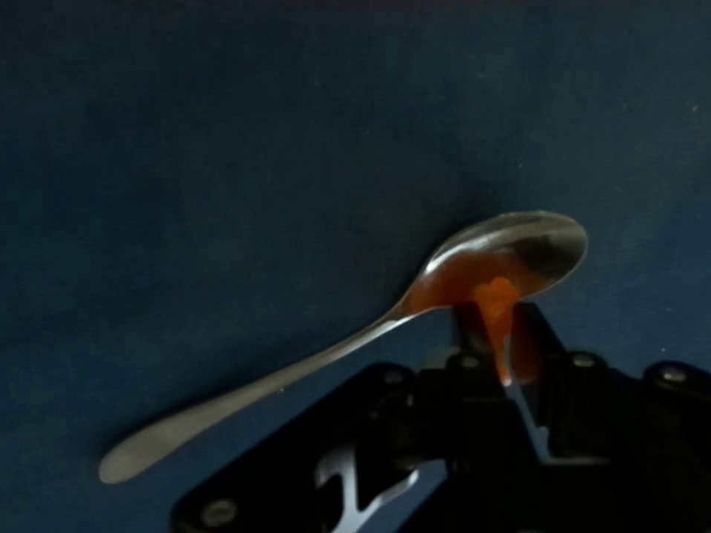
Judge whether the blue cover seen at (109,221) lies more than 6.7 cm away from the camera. yes
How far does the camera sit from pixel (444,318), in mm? about 187 mm
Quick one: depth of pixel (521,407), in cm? about 20.2 cm
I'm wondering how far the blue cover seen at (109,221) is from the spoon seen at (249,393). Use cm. about 6.9 cm
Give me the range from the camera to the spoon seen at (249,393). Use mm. about 183 mm
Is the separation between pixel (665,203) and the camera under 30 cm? yes
